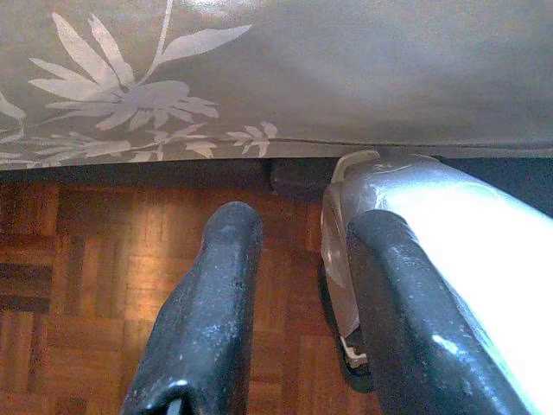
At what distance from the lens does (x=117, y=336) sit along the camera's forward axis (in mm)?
612

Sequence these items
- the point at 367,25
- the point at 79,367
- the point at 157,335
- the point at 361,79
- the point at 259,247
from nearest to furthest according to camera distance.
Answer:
1. the point at 157,335
2. the point at 259,247
3. the point at 367,25
4. the point at 361,79
5. the point at 79,367

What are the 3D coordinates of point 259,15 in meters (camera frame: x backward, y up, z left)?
(-0.124, 0.068, 0.006)

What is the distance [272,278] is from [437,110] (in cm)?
48.3

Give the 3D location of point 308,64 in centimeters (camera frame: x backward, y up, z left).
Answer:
(-14.5, 5.8, -1.4)

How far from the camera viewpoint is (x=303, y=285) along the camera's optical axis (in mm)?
615

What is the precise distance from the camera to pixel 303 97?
16.7 centimetres

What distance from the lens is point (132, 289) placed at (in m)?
0.62

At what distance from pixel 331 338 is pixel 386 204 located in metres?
0.50

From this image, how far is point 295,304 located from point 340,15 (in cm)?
54.7

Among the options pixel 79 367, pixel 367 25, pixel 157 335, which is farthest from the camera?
pixel 79 367

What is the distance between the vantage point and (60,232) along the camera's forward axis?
0.63 m

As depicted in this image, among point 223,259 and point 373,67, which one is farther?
point 373,67

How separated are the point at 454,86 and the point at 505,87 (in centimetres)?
2.3

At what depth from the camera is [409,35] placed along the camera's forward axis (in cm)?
12.9

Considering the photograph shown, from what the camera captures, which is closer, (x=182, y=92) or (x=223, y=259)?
(x=223, y=259)

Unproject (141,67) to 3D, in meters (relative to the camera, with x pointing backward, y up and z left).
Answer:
(-0.144, 0.057, 0.055)

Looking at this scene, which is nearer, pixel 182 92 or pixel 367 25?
pixel 367 25

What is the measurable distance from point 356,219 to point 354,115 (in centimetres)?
10.0

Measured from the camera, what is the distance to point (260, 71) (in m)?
0.15

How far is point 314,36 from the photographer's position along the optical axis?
0.432 feet

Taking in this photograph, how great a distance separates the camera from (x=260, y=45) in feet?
0.44

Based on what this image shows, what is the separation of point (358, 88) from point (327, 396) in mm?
594
